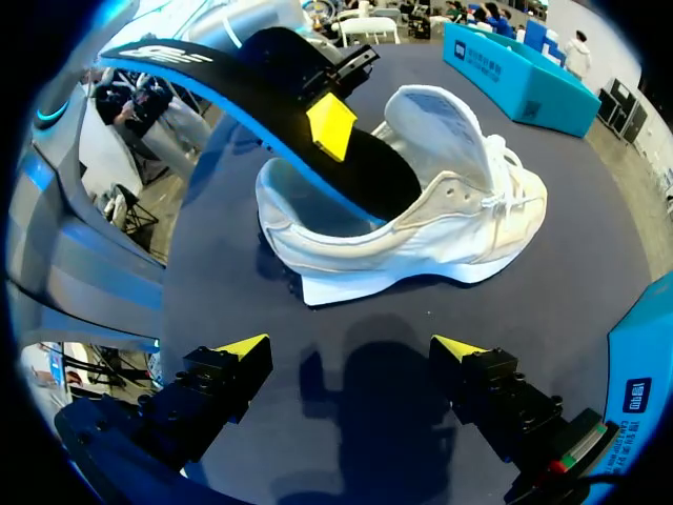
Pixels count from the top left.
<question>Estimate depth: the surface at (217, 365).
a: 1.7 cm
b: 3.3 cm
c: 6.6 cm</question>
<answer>c</answer>
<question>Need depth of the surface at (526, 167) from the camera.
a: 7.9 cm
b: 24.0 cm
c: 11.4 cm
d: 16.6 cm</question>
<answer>b</answer>
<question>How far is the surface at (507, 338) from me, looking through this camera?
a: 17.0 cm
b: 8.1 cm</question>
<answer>a</answer>
